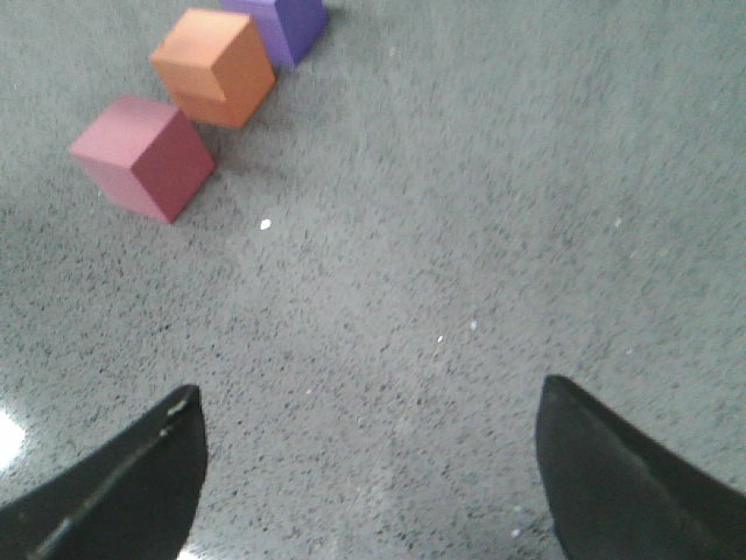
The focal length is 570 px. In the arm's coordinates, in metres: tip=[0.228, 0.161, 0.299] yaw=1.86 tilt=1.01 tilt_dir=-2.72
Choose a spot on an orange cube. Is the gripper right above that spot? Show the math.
Orange cube: at (211, 63)
Going straight down, the gripper lands: below the picture
Offset right in the picture: about -0.144 m
Offset up in the picture: about 0.328 m
Picture right, in the arm's axes = (cos(yaw), sin(yaw)) = (cos(1.86), sin(1.86)) = (-0.285, 0.958)
Picture up, in the arm's axes = (-sin(yaw), cos(yaw)) = (-0.958, -0.285)
Move = offset right * picture right + offset up * picture up = -0.144 * (-0.285, 0.958) + 0.328 * (-0.958, -0.285) = (-0.273, -0.231) m
New position = tip + move = (0.228, 0.161) + (-0.273, -0.231) = (-0.045, -0.070) m
Distance to move = sqrt((-0.273)^2 + (-0.231)^2) = 0.358 m
Lined up (within 0.02 m)? 0.358 >= 0.02, so no
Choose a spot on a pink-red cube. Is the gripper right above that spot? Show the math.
Pink-red cube: at (143, 152)
Going straight down, the gripper lands: below the picture
Offset right in the picture: about -0.181 m
Offset up in the picture: about 0.247 m
Picture right, in the arm's axes = (cos(yaw), sin(yaw)) = (cos(1.86), sin(1.86)) = (-0.285, 0.958)
Picture up, in the arm's axes = (-sin(yaw), cos(yaw)) = (-0.958, -0.285)
Move = offset right * picture right + offset up * picture up = -0.181 * (-0.285, 0.958) + 0.247 * (-0.958, -0.285) = (-0.185, -0.244) m
New position = tip + move = (0.228, 0.161) + (-0.185, -0.244) = (0.043, -0.083) m
Distance to move = sqrt((-0.185)^2 + (-0.244)^2) = 0.306 m
Lined up (within 0.02 m)? 0.306 >= 0.02, so no
